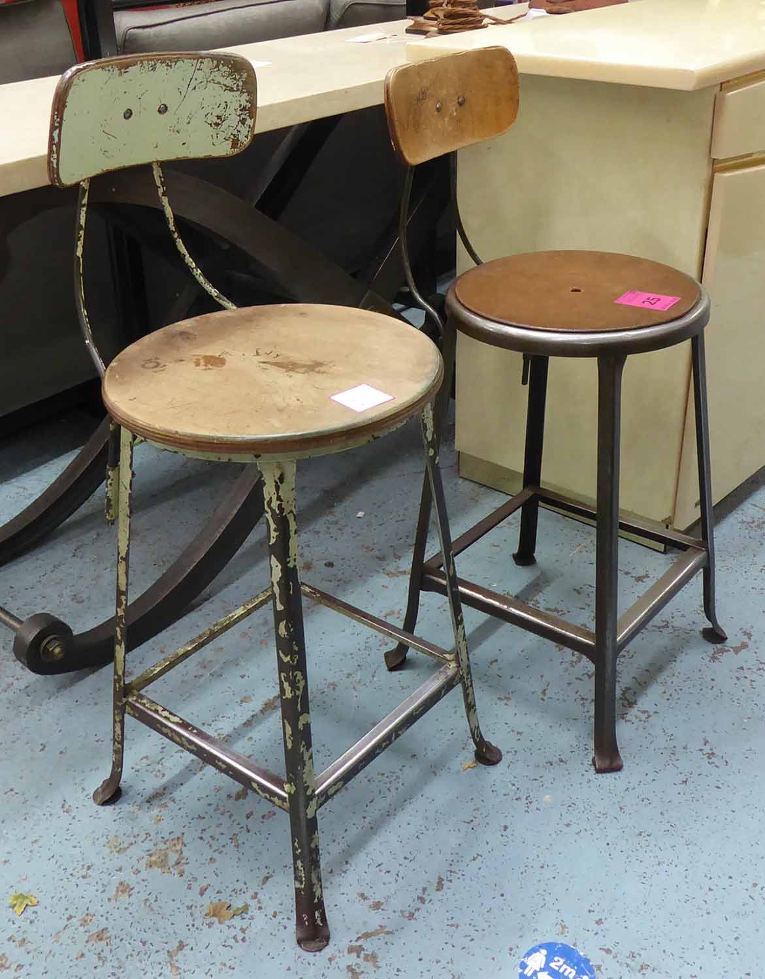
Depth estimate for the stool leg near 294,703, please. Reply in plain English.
The distance from the camera to the stool leg near 294,703 is 4.9 feet.
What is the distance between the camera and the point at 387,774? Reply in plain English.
Along the camera's viewing axis, the point at 387,774 is 5.9 feet out.
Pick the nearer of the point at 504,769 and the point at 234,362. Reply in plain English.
Comparing the point at 504,769 and the point at 234,362, the smaller distance from the camera belongs to the point at 234,362.
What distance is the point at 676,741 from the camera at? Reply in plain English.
The camera sees the point at 676,741 at a depth of 6.0 feet.
